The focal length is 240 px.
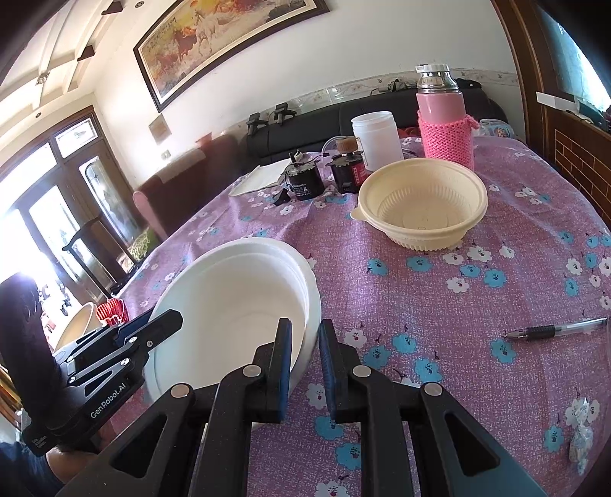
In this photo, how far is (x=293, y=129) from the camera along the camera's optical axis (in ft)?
4.612

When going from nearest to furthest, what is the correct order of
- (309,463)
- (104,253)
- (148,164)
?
(309,463)
(104,253)
(148,164)

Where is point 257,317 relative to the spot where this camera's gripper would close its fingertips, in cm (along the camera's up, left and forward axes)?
(-0.7, 3.7, 5.5)

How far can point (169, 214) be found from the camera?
1.332 meters

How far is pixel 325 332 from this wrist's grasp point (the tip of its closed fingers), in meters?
0.025

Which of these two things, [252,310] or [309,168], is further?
[309,168]

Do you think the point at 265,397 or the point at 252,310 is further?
the point at 252,310

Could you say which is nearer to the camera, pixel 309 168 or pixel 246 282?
pixel 246 282

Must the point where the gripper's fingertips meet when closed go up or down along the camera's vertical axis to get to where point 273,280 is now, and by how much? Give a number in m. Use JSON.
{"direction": "up", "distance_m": 0.024}

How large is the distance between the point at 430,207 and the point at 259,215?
0.309 metres

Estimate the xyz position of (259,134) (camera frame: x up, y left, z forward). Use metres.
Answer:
(0.953, 0.311, 1.526)

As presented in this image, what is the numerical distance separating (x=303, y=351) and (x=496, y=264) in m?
0.203

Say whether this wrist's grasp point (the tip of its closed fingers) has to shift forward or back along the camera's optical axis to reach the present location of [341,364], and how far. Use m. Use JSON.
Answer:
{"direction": "back", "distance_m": 0.047}

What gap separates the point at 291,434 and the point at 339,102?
1.772m

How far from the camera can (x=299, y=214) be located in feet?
1.210

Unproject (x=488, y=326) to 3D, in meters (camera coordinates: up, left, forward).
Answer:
(-0.049, -0.147, 0.136)

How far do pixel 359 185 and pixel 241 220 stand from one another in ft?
0.758

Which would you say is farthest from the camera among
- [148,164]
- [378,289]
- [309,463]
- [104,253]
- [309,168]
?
[148,164]

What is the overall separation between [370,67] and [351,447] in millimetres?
1784

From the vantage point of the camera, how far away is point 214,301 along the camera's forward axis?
19.3 cm

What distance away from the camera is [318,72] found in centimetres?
123.7

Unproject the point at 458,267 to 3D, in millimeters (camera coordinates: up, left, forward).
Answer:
(-4, -151, 190)

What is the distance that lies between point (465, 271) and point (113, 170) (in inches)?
151.15

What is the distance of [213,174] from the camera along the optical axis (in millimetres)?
1614

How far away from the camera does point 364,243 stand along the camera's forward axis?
25.7cm

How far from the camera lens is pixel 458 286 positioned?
17.5cm

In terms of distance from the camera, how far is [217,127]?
177.7 cm
